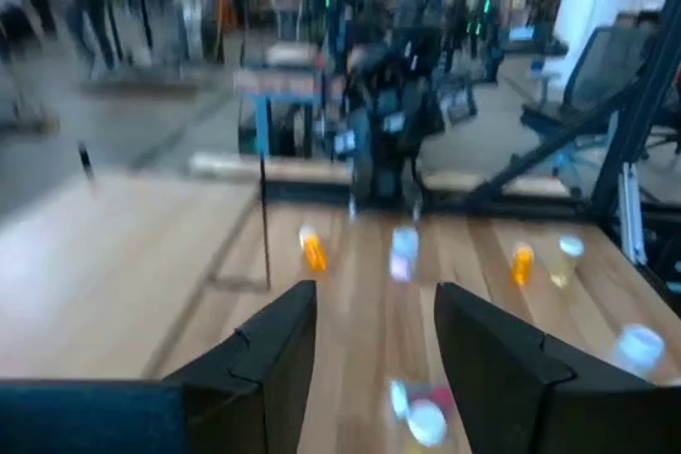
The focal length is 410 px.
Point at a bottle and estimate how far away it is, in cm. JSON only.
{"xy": [523, 252], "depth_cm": 56.7}
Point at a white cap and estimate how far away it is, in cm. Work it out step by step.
Position in the image: (425, 416)
Edges: (410, 430), (443, 414)
Size in the image = sqrt((443 - 410)^2 + (430 - 414)^2) = 37 px
True size ≈ 2.8 cm
Depth = focal length * true size / size in the image = 410 * 2.8 / 37 = 31.0 cm
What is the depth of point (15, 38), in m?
4.158
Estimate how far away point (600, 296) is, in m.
0.532
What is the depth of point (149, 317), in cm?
26.9
